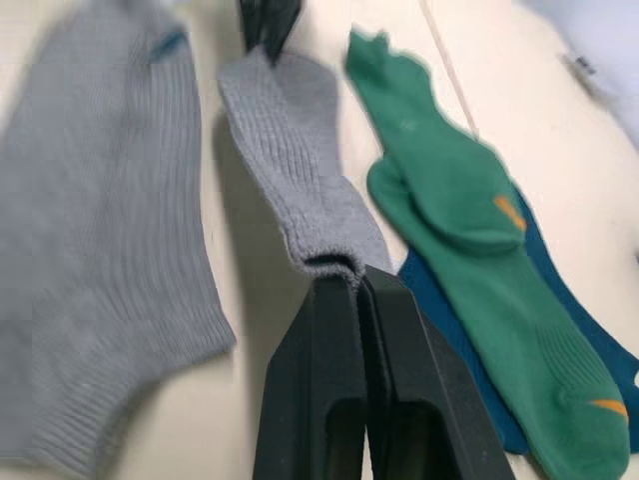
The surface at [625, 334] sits 32 centimetres from the camera.
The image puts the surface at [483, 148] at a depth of 29 centimetres.
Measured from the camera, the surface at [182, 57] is 21 centimetres away.
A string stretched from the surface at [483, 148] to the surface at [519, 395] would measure 17 centimetres.
